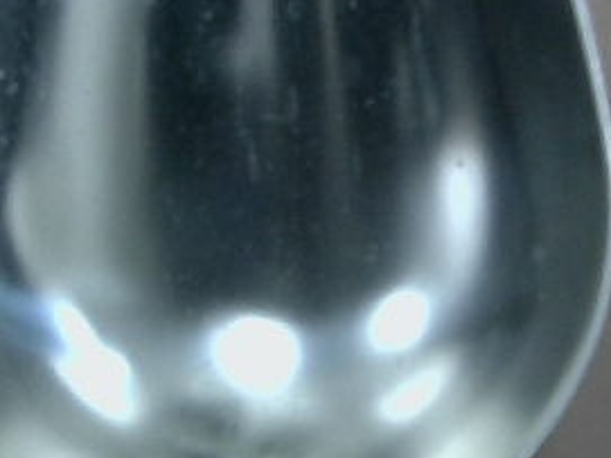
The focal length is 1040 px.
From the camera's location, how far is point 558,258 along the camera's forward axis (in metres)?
0.166

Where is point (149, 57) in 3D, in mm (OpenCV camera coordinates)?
(-26, -28, 173)

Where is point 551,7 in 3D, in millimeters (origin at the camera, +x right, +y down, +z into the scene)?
(41, -37, 171)

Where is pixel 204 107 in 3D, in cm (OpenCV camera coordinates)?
(-1.7, -2.0, 17.2)

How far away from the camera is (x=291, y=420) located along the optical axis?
0.165m

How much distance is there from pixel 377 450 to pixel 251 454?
1.9cm

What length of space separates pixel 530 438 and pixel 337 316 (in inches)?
1.43

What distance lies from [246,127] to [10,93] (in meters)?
0.038

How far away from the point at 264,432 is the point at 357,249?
0.033 metres

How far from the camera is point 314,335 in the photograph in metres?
0.170

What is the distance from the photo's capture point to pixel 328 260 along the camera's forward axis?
0.172m

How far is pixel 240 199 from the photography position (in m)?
0.171

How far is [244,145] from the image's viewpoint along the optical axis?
17.1 centimetres

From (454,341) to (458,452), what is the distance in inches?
0.73

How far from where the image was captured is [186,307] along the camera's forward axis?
169mm

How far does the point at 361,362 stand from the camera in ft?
0.553

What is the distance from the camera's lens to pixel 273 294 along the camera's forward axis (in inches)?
6.72

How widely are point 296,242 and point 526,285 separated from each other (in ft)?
0.124
